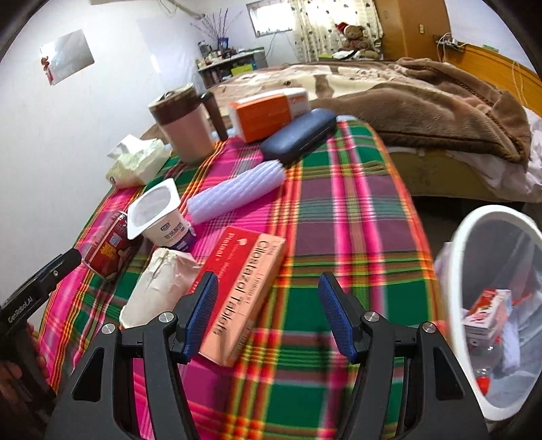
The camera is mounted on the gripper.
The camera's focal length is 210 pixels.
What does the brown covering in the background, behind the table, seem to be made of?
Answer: It seems to be made of soft fabric.
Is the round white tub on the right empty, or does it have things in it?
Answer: It has things in it
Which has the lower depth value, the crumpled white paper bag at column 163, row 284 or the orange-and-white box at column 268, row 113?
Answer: crumpled white paper bag
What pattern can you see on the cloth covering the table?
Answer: Multicoloured plaid
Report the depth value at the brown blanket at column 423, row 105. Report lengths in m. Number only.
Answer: 0.37
